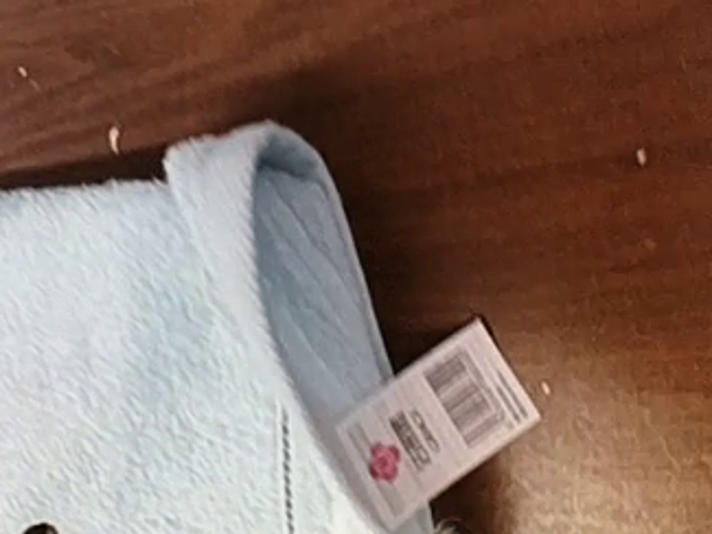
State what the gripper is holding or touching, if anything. No gripper is clearly visible, so nothing can be seen being held or touched.
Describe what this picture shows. A fluffy pale blue cloth item with a white tag attached lies on a dark brown wood-grain surface dotted with a few small light specks.
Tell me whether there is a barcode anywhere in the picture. Yes, there is.
Which sits closer to the camera, the white barcode tag seen at <439, 419> or the towel seen at <5, 368>, in this frame? the white barcode tag
The point at <180, 373> is how far from the camera? about 21.0 cm
Can you tell how far the point at <504, 305> is from the camera? about 18.2 cm
